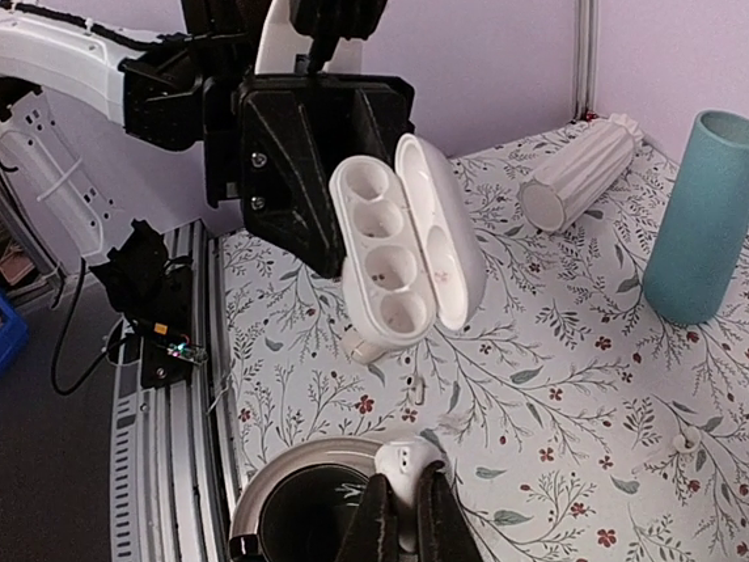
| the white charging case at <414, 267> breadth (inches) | 1.6 |
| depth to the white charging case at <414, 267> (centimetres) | 14.0 |
